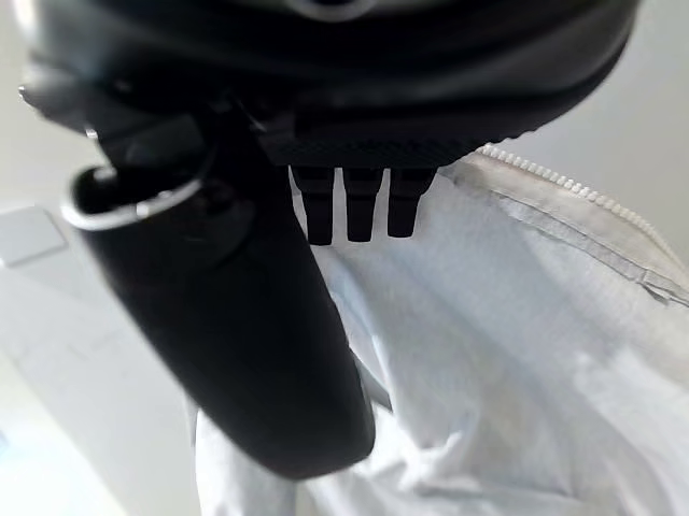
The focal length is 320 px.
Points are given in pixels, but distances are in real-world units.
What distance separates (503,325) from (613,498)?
0.378ft

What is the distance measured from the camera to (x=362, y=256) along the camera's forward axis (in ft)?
0.483

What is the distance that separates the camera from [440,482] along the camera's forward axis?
20.6 cm

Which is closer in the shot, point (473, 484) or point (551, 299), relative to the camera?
point (551, 299)

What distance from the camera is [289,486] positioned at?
0.810ft

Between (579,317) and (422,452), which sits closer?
(579,317)

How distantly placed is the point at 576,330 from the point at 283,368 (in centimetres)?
14.0

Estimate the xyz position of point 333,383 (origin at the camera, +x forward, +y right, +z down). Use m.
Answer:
(0.075, -0.002, 0.026)

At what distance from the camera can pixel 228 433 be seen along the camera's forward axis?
0.071 m

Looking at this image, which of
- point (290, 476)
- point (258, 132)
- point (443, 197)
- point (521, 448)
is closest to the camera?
point (258, 132)

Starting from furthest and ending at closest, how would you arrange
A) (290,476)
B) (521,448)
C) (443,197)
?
1. (521,448)
2. (443,197)
3. (290,476)

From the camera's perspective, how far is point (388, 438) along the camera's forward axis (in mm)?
219

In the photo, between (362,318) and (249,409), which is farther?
(362,318)

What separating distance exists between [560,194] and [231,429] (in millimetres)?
142

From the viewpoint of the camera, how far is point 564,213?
0.127 metres

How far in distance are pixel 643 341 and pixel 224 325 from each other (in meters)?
0.166

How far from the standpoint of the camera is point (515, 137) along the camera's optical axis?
2.58 inches

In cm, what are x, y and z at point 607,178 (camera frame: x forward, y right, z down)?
(32.7, 26.6, -9.1)

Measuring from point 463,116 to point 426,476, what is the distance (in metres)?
0.224

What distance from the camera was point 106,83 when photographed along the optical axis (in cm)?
4.4

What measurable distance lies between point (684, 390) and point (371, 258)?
14.5 cm

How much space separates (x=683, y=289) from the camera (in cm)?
12.3

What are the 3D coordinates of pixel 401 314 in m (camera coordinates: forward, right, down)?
(0.156, 0.028, 0.022)
